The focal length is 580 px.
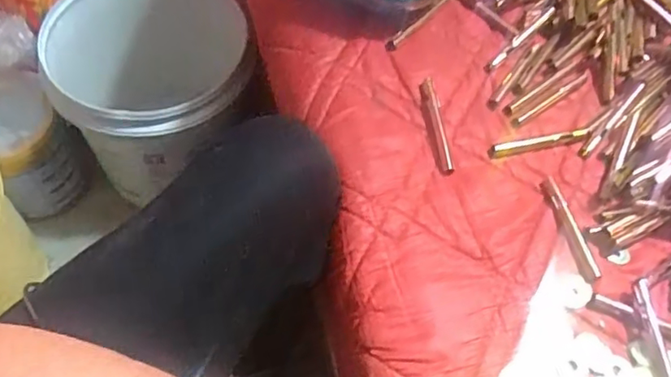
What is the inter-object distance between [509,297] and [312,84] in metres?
0.241

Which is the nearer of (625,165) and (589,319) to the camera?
(589,319)

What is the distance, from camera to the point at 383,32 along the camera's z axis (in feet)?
1.747

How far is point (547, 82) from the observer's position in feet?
1.733

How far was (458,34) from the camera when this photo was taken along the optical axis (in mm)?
548

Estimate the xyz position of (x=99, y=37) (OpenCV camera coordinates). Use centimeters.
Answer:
(-36.1, -23.0, 89.4)

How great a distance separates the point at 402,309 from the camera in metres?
0.411

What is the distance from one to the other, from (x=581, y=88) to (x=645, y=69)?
0.062 metres

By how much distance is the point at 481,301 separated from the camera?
42.1 cm

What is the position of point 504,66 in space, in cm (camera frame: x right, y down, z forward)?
(15.3, -11.1, 52.9)

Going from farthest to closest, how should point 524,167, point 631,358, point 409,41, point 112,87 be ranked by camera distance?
1. point 112,87
2. point 409,41
3. point 524,167
4. point 631,358

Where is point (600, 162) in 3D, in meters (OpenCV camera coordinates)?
(0.224, -0.022, 0.495)

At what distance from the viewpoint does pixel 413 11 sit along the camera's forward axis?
0.534 meters

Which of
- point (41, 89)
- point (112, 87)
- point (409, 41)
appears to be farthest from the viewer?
point (112, 87)

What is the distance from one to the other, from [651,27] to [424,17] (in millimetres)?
214

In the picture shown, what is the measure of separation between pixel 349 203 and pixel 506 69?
0.666 feet

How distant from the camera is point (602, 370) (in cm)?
40.3

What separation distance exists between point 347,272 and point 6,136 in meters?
0.686

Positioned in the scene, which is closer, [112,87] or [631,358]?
[631,358]

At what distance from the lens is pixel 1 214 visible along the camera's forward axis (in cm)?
72.4

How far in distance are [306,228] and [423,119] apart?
144mm

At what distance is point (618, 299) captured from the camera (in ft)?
1.408
